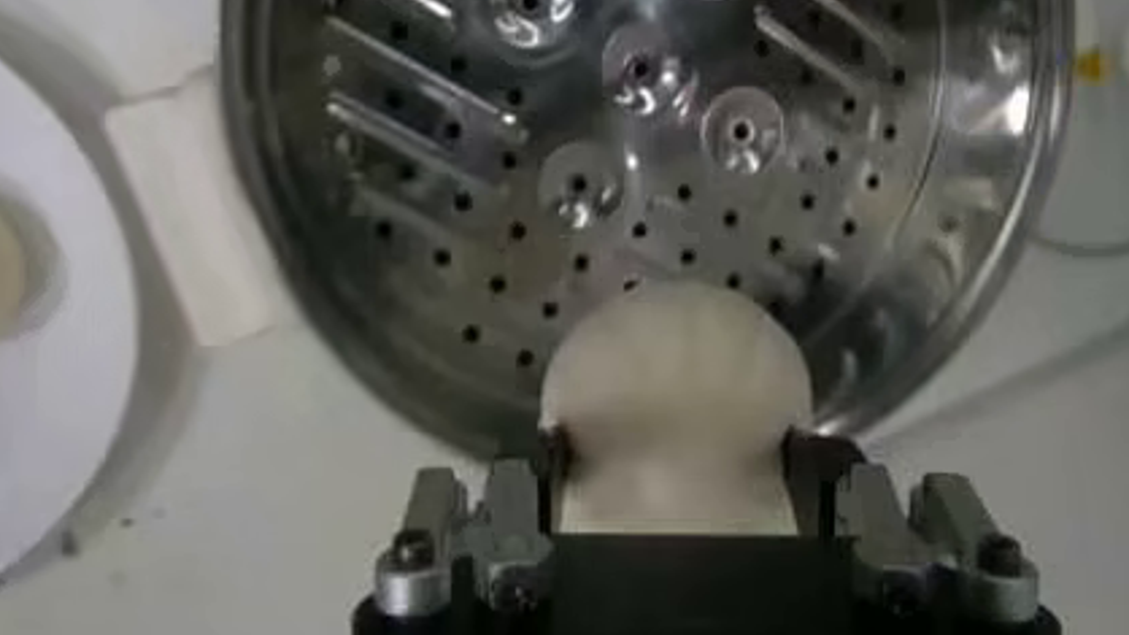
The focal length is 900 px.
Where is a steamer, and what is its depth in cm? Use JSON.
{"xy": [638, 39], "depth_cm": 35.7}
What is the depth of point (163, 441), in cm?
47.2
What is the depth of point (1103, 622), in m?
0.43
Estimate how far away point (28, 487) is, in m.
0.44
